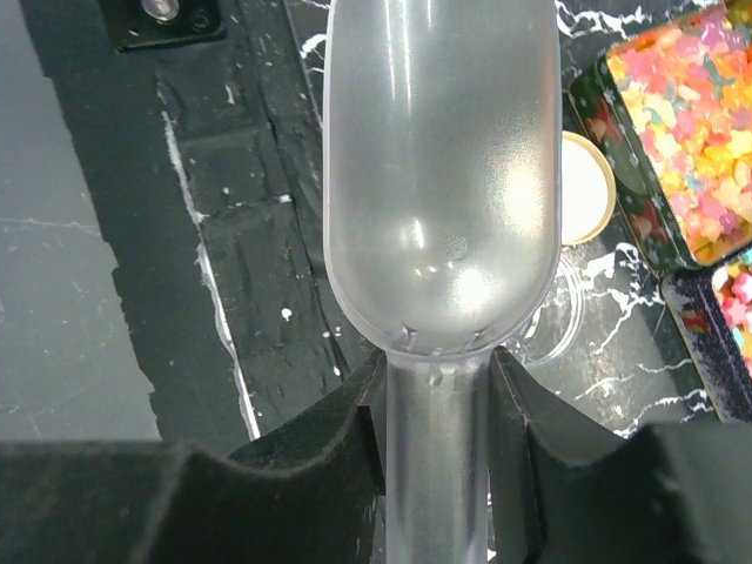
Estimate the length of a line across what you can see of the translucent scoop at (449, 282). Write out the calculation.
True size: about 5.2 cm
Edges: (331, 282), (549, 282)
Apparent size = 549 - 331 = 218 px
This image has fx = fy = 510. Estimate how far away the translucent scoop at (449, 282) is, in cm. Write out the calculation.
Depth = focal length * true size / apparent size = 510 * 5.2 / 218 = 12.2 cm
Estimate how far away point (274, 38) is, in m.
0.350
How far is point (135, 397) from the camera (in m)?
0.316
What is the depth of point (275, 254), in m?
0.344
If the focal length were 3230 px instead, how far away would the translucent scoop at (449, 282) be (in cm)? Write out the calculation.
Depth = focal length * true size / apparent size = 3230 * 5.2 / 218 = 77.0 cm
